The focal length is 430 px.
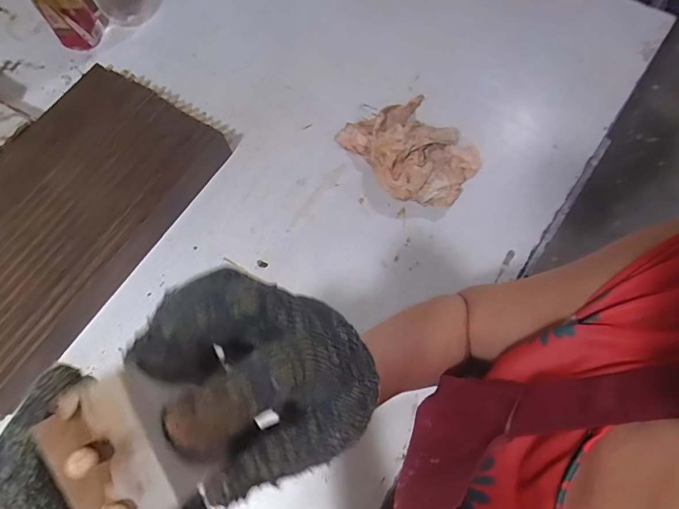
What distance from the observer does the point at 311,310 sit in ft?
0.68

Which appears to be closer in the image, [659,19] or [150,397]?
[150,397]

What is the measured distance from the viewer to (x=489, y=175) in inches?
25.61

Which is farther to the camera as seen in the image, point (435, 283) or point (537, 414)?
point (435, 283)

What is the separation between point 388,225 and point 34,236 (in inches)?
18.97

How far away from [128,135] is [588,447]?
0.65 meters

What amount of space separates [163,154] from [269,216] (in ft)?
0.56

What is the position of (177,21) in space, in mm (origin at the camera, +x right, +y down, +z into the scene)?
(-298, -429, 788)

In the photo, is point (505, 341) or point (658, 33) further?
point (658, 33)

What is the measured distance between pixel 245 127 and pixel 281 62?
130 mm

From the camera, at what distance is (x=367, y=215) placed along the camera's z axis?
0.63 metres

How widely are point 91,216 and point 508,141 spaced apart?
2.037 ft

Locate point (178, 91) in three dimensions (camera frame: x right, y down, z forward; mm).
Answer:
(-274, -277, 727)

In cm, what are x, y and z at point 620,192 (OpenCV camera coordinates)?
(108.4, -23.9, 165.3)

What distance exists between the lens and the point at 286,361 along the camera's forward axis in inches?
6.83

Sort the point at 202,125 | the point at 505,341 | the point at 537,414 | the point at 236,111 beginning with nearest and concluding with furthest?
1. the point at 537,414
2. the point at 505,341
3. the point at 202,125
4. the point at 236,111

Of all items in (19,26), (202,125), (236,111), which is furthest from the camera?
(19,26)

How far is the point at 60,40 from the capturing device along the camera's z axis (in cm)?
75.7

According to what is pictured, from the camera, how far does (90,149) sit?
24.25 inches

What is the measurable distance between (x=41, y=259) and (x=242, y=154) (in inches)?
12.25

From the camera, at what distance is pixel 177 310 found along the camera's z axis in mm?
166

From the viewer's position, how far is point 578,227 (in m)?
1.63

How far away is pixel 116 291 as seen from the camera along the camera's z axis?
587 millimetres
